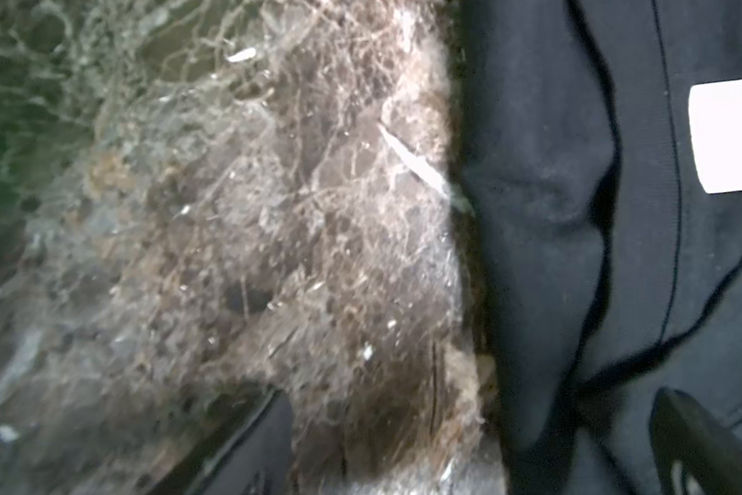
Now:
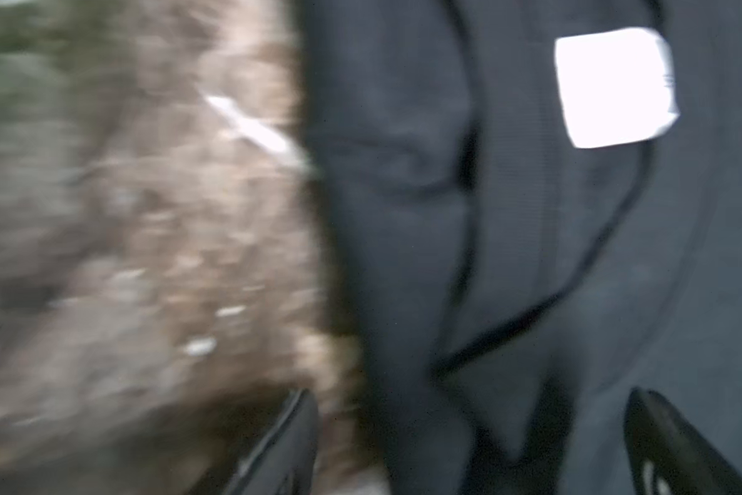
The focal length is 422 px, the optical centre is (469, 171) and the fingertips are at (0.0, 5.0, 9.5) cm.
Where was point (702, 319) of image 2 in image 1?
out of view
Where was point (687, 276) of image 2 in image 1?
out of view
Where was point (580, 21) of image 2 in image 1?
[709, 70]
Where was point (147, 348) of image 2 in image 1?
[330, 350]
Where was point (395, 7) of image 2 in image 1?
[543, 59]
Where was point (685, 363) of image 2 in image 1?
out of view
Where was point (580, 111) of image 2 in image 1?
[707, 156]
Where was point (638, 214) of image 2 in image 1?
out of view
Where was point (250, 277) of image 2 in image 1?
[409, 295]
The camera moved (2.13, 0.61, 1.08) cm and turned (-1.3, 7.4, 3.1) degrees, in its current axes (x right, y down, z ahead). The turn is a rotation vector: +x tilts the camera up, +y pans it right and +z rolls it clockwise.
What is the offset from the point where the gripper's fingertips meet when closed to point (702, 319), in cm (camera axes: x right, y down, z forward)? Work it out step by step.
Same point in image 1: out of view, so can't triangulate
Depth by eye ≈ 12.9 cm
Right of the camera ≈ 7.2 cm
Down from the camera ≈ 4.2 cm
Offset = (right, down, depth) - fingertips = (7.2, 4.2, 12.9) - (0.0, 5.0, 9.5) = (7.2, -0.8, 3.4) cm
Would closing now pinch that exact spot? no
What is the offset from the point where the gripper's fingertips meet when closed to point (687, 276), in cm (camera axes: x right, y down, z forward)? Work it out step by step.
Same point in image 1: out of view, so can't triangulate
Depth by eye ≈ 12.6 cm
Right of the camera ≈ 6.5 cm
Down from the camera ≈ 2.9 cm
Offset = (right, down, depth) - fingertips = (6.5, 2.9, 12.6) - (0.0, 5.0, 9.5) = (6.5, -2.1, 3.1) cm
Would closing now pinch that exact spot? no
